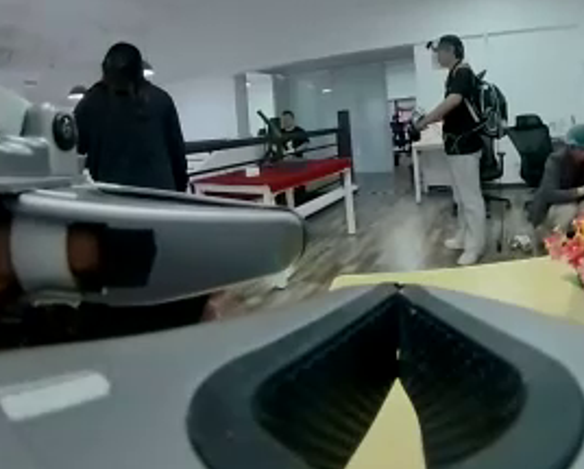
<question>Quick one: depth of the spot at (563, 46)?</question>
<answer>8.5 ft</answer>
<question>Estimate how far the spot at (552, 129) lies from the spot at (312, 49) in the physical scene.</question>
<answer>12.2 ft</answer>
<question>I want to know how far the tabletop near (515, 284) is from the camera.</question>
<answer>1.9 ft</answer>
